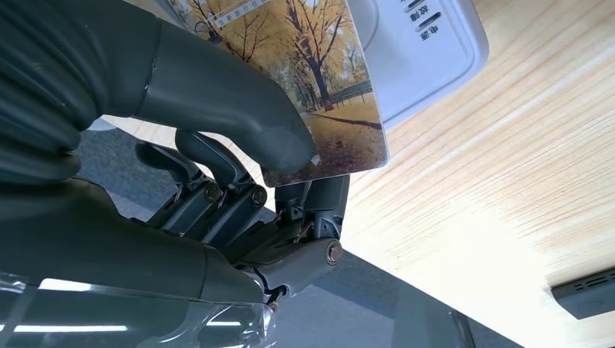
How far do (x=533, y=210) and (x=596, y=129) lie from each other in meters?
0.067

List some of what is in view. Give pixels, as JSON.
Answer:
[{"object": "ID card", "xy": [324, 76]}, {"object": "white card reader", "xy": [431, 44]}]

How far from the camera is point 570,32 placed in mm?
144

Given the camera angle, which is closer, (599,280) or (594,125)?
(594,125)

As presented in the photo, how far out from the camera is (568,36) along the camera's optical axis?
145 mm

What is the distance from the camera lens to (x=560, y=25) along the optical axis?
142mm

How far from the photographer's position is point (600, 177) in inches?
7.85

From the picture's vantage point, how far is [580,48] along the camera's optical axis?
0.487 ft

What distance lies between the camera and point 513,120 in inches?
6.90

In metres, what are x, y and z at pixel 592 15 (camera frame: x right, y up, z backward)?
(0.121, 0.067, -0.139)

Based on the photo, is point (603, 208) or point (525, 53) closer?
point (525, 53)

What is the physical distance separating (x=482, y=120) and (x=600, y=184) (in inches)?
3.97

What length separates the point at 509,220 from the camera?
0.756 feet

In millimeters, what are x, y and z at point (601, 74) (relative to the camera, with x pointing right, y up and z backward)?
(140, 48, -156)

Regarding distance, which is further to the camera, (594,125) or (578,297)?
(578,297)

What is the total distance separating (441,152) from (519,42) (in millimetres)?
66

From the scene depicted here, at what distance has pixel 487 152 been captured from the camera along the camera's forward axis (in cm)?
19.0

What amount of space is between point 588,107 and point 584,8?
0.055m
